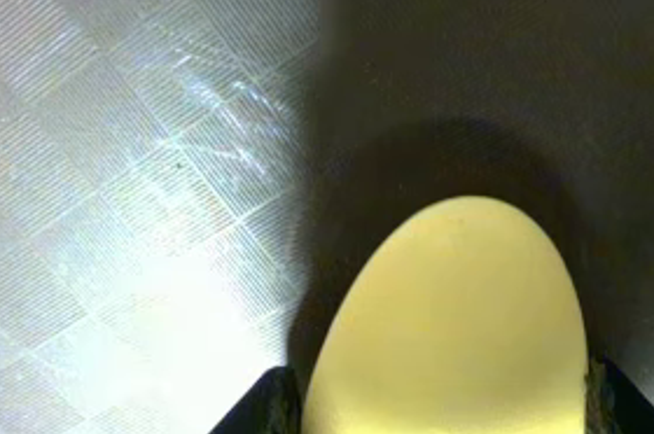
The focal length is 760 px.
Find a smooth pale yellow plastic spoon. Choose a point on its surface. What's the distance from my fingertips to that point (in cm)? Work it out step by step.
Where the fingertips would meet: pixel (420, 428), depth ≈ 9.5 cm
Smooth pale yellow plastic spoon: pixel (442, 432), depth ≈ 8.7 cm
Ahead = object depth - fingertip depth = 8.7 - 9.5 = -0.8 cm
Right of the fingertips ≈ 0.3 cm
Down from the fingertips ≈ -0.2 cm
Total distance = sqrt(ahead^2 + right^2 + down^2) = sqrt((-0.8)^2 + 0.3^2 + (-0.2)^2) = 0.9 cm
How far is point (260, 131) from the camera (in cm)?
8.7
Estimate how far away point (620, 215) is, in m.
0.087
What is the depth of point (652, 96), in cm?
8.2
